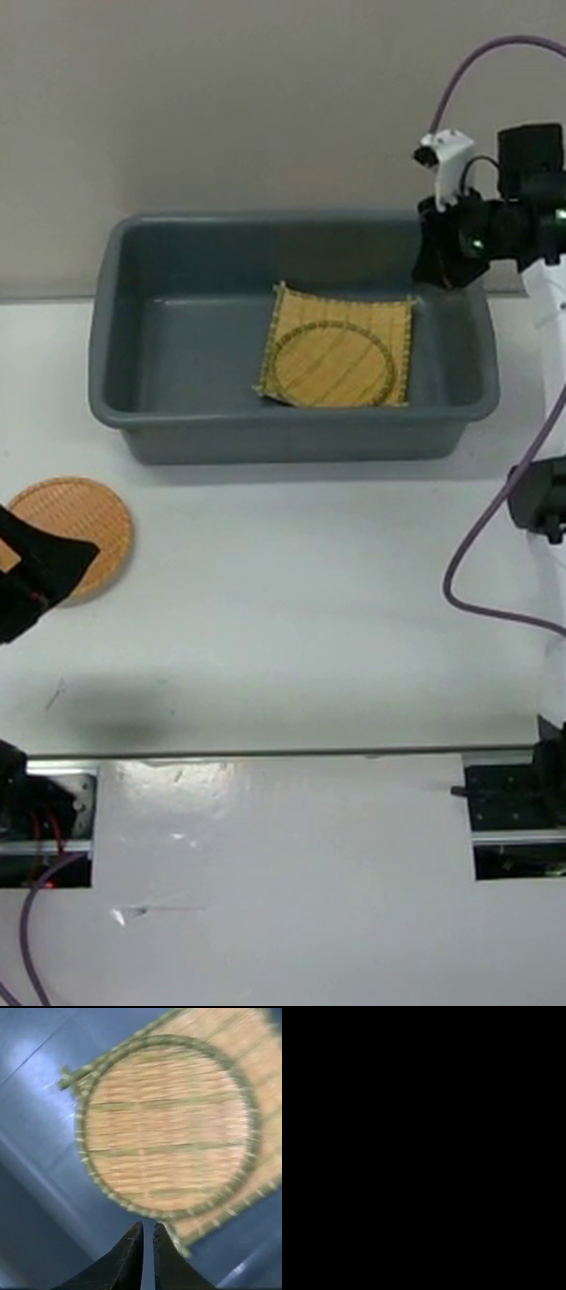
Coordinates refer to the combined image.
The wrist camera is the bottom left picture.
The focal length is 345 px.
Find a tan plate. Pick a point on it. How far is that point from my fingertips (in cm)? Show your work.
Where the fingertips would meet: at (148, 1229), depth ≈ 14.9 cm
Tan plate: at (167, 1126), depth ≈ 35.9 cm
Forward = object depth − fingertip depth = 35.9 − 14.9 = 21.0 cm
Right of the fingertips ≈ 1.2 cm
Down from the fingertips ≈ -8.0 cm
Total distance = √(forward² + right² + down²) = √(21.0² + 1.2² + (-8.0)²) = 22.5 cm
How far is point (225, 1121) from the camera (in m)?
0.359
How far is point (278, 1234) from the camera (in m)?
0.354
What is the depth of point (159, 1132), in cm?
35.9
